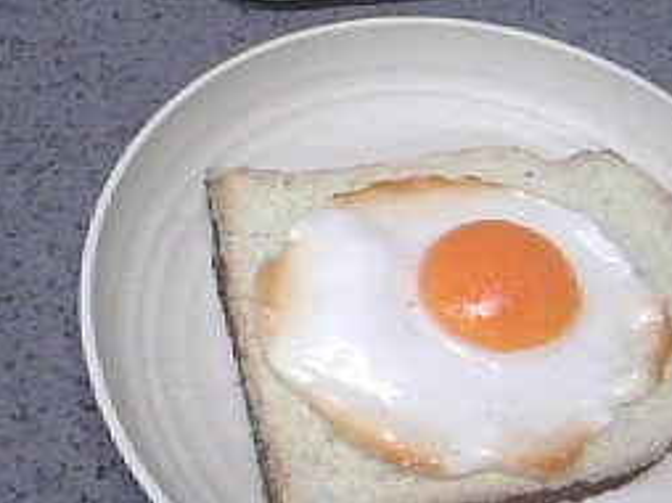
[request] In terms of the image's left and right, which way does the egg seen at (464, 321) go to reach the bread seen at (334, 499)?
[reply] left
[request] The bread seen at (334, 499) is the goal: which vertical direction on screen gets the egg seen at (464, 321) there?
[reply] down
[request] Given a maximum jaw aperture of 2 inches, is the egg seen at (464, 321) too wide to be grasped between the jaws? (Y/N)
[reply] Y
